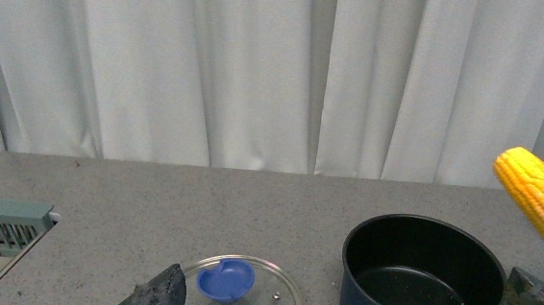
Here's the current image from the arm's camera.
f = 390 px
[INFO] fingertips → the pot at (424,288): 41.0cm.
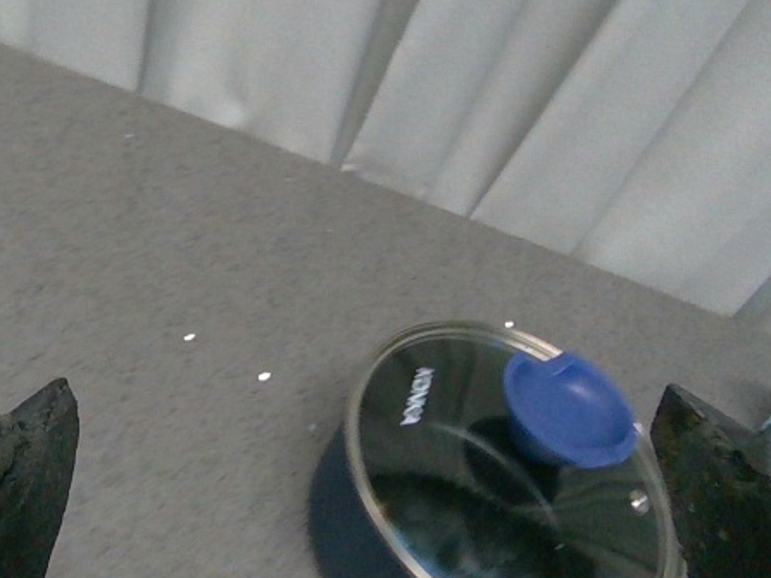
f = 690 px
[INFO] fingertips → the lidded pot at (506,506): 23.8cm.
